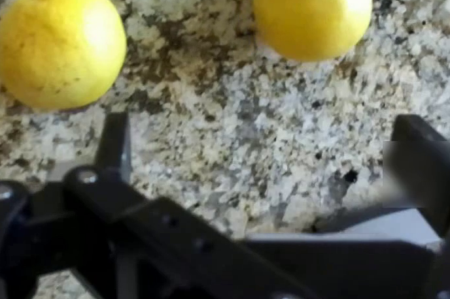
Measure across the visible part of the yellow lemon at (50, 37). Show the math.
Physical span ≈ 6.1 cm
Edges: (14, 1), (105, 92)
Span in the image = √((105 − 14)² + (92 − 1)²) = 129 px
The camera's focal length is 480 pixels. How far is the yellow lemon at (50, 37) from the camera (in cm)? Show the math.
Depth = focal length × physical span / span in the image = 480 × 6.1 / 129 = 22.7 cm
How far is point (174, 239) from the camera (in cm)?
8.7
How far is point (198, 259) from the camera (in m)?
0.082
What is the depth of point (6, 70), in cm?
22.8
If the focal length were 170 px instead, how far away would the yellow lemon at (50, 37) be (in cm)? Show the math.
Depth = focal length × physical span / span in the image = 170 × 6.1 / 129 = 8.0 cm
